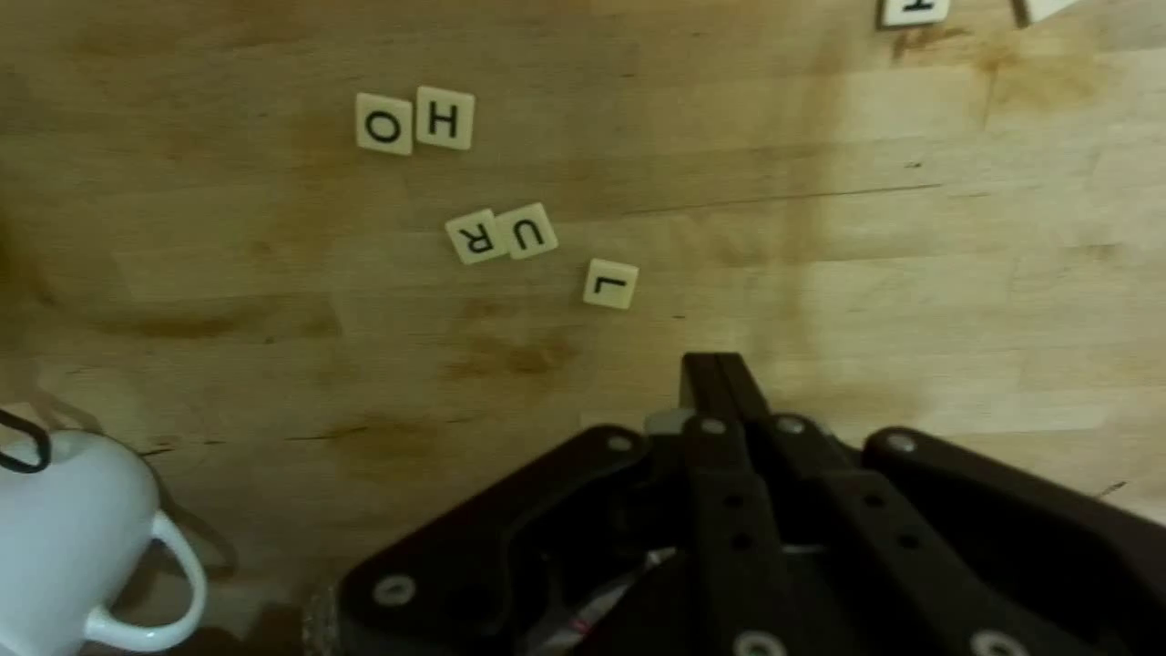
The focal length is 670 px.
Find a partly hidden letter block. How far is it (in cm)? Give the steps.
Position in the image: (475, 235)
Edges: (469, 214), (484, 259)
Size in pixels = sqrt((484 - 469)**2 + (259 - 214)**2) = 47 px
Physical size ~ 1.8 cm
Depth = focal length * physical size / size in pixels = 670 * 1.8 / 47 = 25.7 cm
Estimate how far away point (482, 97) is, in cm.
22.7
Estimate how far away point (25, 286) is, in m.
0.273
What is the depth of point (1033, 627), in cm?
7.2
